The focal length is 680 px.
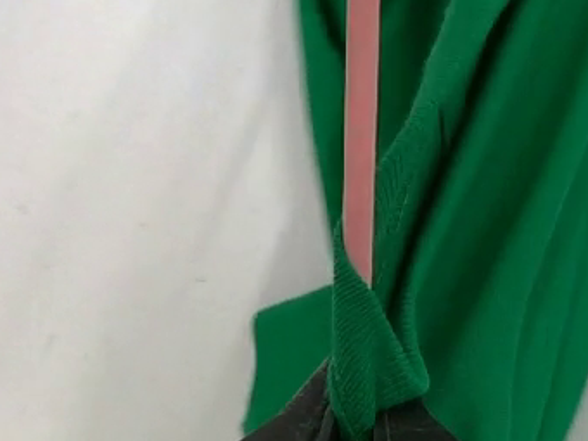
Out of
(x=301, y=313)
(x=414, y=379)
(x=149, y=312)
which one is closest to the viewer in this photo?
(x=414, y=379)

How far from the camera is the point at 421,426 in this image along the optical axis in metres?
0.10

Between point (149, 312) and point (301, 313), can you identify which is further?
point (149, 312)

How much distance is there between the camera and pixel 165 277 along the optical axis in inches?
12.47

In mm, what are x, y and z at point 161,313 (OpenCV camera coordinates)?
(-59, 43, 314)

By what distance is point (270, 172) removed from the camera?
0.31m

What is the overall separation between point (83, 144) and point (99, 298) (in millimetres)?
75

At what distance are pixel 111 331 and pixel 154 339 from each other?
0.074 ft

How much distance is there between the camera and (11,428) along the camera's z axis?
330 mm

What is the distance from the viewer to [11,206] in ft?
1.15

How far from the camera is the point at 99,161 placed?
339 mm

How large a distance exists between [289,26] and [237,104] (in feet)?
0.14

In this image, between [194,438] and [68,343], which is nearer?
[194,438]

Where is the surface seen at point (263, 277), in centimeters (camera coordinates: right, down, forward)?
(-1.3, 2.5, 30.0)

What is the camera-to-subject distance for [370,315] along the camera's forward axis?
0.11 meters

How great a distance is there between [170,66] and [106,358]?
139 millimetres

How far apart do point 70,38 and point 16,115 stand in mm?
46

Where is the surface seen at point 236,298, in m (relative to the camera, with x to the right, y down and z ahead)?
(-0.025, 0.035, 0.303)

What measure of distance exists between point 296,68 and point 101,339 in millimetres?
153

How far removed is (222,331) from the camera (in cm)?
30.2

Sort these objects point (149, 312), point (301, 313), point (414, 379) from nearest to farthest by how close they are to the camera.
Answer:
point (414, 379) < point (301, 313) < point (149, 312)

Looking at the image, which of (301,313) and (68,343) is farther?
(68,343)

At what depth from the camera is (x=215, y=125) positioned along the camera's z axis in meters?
0.32
